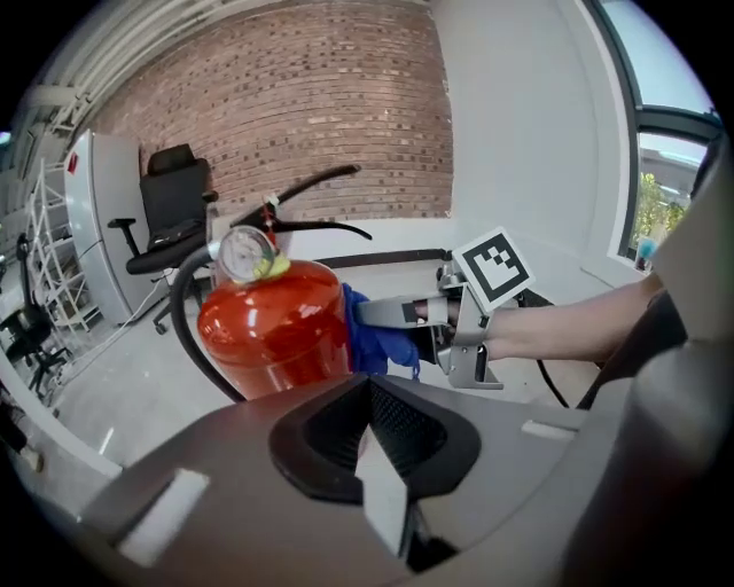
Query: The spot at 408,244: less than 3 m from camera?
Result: yep
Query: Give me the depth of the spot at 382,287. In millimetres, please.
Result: 1041 mm.
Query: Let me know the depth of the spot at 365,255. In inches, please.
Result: The spot at 365,255 sits about 51 in away.
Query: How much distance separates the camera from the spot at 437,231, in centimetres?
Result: It's about 131 cm away.
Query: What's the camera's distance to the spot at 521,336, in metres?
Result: It's about 0.14 m away.
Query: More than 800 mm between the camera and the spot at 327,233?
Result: yep
